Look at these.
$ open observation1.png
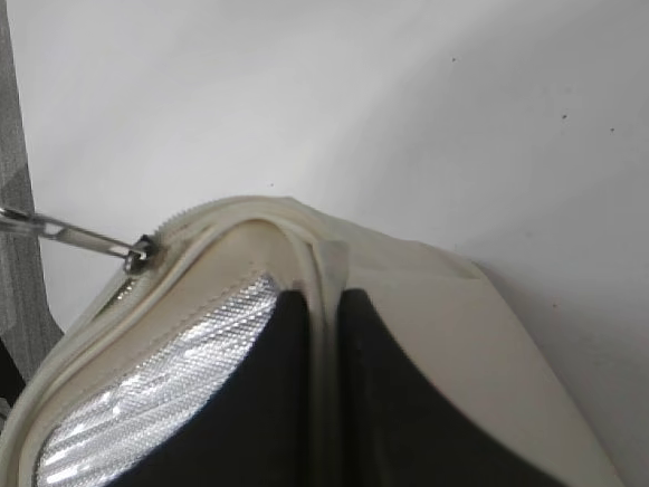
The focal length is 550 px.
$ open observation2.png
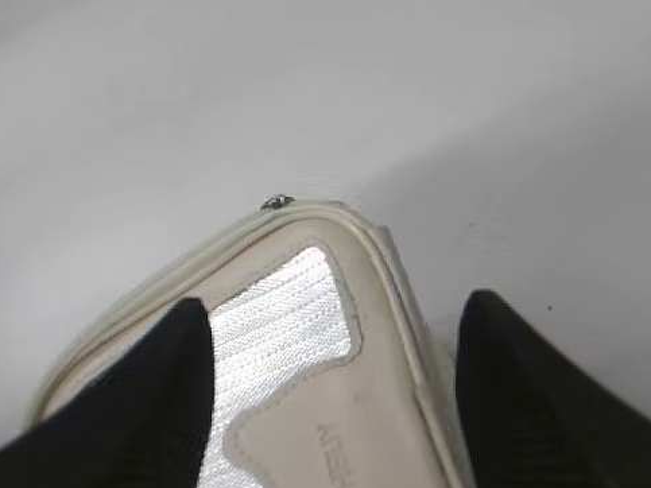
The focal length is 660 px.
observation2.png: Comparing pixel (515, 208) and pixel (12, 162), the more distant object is pixel (12, 162).
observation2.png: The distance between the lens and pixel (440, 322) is 32.7 cm.
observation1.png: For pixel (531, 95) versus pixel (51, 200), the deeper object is pixel (51, 200).
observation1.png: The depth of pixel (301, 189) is 29.2 cm.
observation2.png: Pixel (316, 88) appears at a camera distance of 43.5 cm.
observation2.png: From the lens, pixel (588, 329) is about 30.3 cm away.
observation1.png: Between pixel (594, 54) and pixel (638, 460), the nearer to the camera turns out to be pixel (638, 460).
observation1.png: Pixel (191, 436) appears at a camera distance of 7.1 cm.
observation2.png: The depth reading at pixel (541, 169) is 35.3 cm.
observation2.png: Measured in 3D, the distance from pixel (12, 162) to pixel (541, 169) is 37.3 cm.
